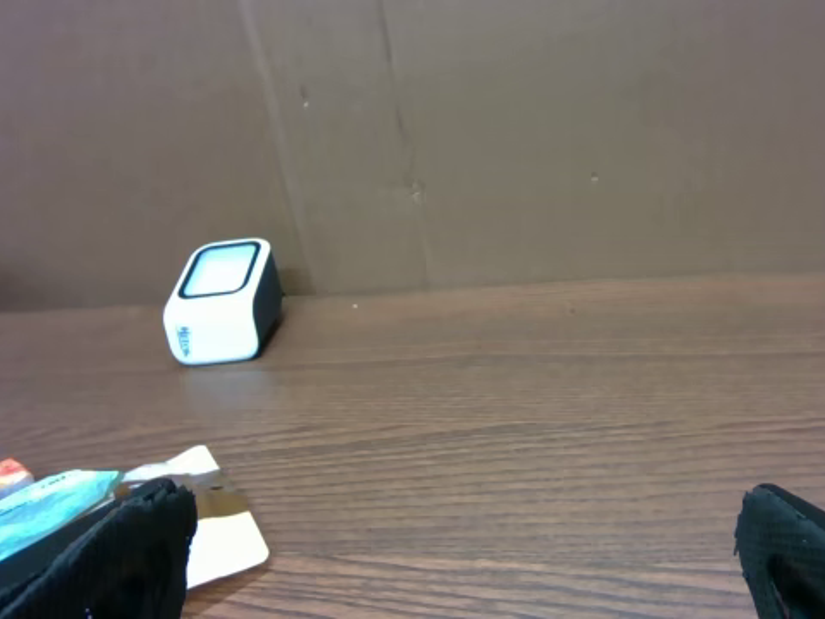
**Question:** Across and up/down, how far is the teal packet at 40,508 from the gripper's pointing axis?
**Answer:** 0.250 m left, then 0.164 m down

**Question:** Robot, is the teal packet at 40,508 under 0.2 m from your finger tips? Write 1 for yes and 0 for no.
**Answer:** 0

